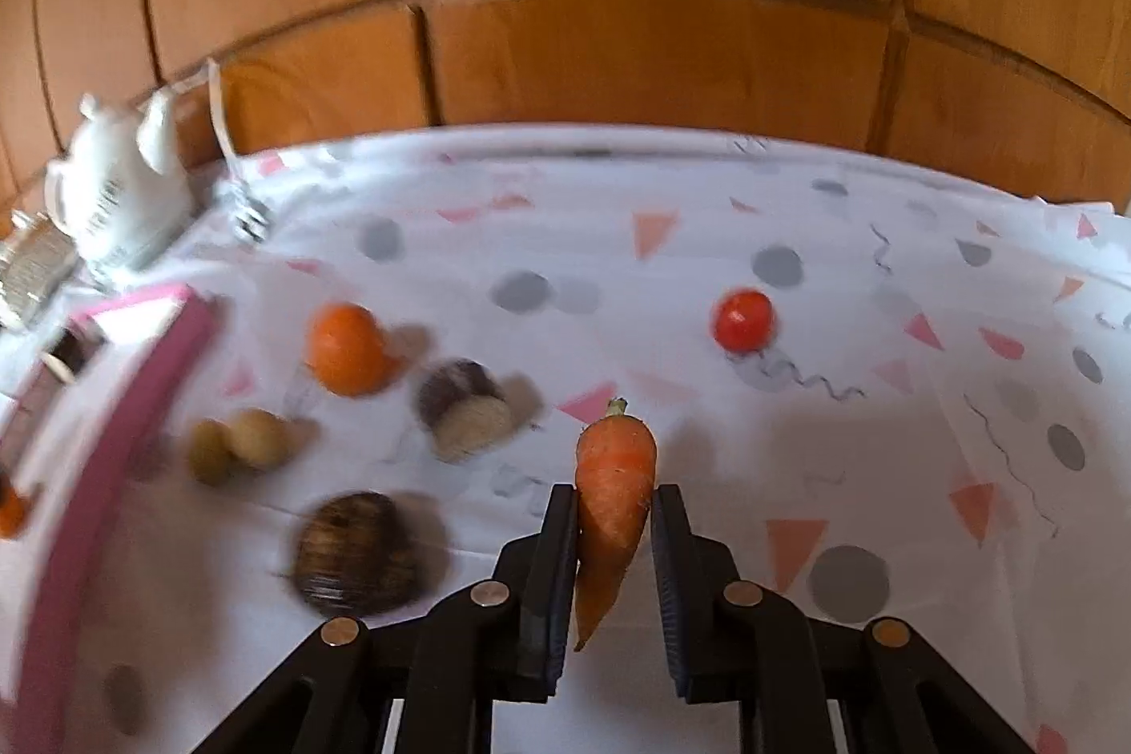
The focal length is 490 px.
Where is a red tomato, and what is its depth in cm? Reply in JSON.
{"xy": [742, 321], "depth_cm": 21.5}
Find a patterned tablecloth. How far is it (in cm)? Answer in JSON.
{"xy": [946, 449], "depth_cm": 18.3}
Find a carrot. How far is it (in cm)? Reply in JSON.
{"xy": [613, 489], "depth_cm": 11.4}
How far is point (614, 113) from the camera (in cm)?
37.0
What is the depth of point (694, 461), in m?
0.184
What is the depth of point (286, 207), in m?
0.348
